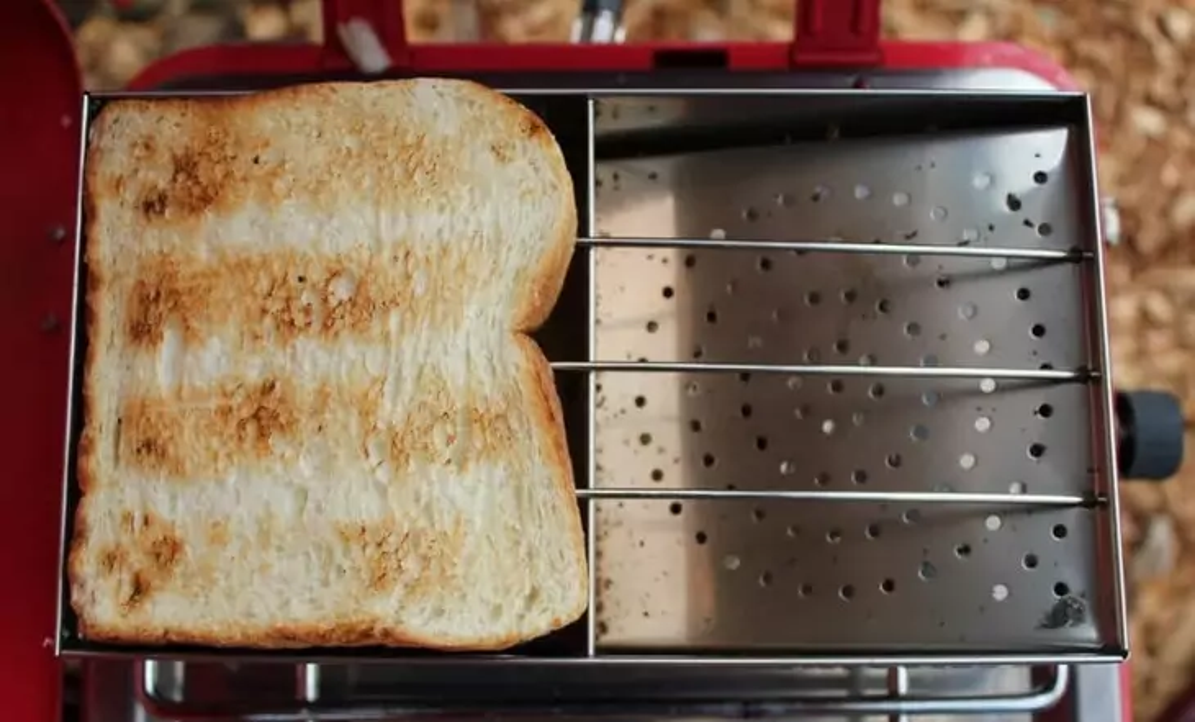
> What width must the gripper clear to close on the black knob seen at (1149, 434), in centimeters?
Approx. 2 cm
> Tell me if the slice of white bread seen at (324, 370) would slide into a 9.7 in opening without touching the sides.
Yes
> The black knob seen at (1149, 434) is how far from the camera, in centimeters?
Approx. 49 cm
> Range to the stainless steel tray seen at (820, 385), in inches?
Approx. 20 in
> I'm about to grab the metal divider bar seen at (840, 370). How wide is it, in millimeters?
Approx. 2 mm
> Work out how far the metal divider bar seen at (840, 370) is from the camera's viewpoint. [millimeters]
Approx. 451 mm
